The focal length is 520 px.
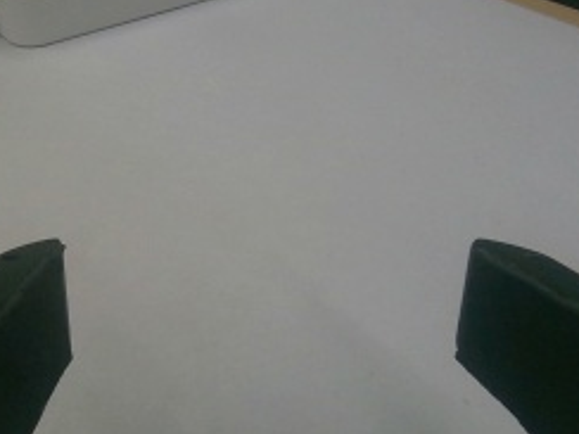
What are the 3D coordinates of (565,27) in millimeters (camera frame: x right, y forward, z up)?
(200, 420, 139)

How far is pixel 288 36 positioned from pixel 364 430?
0.871 ft

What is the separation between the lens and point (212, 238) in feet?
0.667

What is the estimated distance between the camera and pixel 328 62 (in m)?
0.329

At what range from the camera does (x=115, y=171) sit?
22.3 cm

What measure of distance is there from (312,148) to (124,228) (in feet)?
0.341

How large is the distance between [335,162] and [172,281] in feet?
0.348

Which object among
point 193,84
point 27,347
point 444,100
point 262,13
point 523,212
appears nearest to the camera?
point 27,347

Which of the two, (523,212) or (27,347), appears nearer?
(27,347)

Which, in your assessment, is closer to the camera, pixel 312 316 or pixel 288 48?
pixel 312 316

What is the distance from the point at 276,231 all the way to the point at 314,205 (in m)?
0.025

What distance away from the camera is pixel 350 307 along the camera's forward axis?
190 mm

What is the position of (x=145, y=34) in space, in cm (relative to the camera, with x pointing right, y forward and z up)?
(-9.2, 32.4, 11.7)

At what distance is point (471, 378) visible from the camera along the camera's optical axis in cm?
17.7

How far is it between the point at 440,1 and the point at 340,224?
0.939 ft

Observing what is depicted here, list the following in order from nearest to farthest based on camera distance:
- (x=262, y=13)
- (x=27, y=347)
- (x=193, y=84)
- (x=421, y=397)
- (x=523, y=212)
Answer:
(x=27, y=347) → (x=421, y=397) → (x=523, y=212) → (x=193, y=84) → (x=262, y=13)

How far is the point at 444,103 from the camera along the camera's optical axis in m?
0.310

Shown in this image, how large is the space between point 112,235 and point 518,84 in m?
0.266

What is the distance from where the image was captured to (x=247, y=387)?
15.9 cm

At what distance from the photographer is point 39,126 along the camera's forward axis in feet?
0.782

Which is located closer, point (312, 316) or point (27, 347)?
point (27, 347)

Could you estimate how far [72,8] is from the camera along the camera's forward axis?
0.980 ft

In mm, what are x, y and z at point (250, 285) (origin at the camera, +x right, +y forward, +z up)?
(-15, 189, -25)
